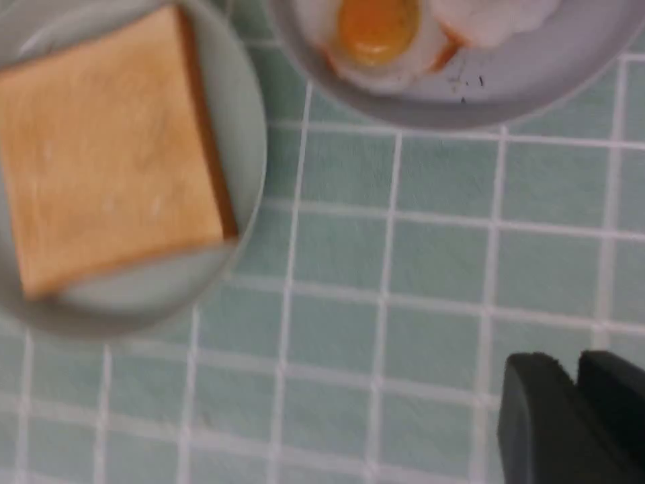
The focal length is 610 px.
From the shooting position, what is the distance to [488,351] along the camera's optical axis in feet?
0.925

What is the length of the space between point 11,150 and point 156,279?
0.342 ft

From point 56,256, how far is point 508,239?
22.6 cm

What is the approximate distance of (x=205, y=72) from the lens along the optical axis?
31.9 centimetres

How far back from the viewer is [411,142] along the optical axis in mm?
298

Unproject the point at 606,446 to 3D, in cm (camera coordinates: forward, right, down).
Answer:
(9.0, 4.2, 3.0)

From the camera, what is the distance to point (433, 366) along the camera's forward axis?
28.7cm

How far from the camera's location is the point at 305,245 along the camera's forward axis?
1.005 ft

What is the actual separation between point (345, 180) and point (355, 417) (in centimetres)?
11.6

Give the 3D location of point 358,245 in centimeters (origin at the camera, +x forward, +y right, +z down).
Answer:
(30.0, 1.8, 0.2)

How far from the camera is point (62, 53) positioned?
32.3 centimetres

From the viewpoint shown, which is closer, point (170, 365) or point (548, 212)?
point (548, 212)

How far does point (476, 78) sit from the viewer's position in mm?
290

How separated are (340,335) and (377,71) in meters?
0.130

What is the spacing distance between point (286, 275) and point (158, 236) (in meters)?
0.066

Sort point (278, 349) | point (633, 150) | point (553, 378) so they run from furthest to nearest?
1. point (278, 349)
2. point (633, 150)
3. point (553, 378)

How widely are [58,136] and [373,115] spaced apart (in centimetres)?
16.4

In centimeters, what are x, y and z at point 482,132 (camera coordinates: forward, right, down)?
(29.1, 7.6, -5.2)

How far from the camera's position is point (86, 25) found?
0.339 metres

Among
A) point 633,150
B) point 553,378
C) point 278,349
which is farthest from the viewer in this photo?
point 278,349

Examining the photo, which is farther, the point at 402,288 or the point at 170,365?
the point at 170,365

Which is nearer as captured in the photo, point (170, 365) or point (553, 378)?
point (553, 378)

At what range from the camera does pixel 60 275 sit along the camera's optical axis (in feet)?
1.034
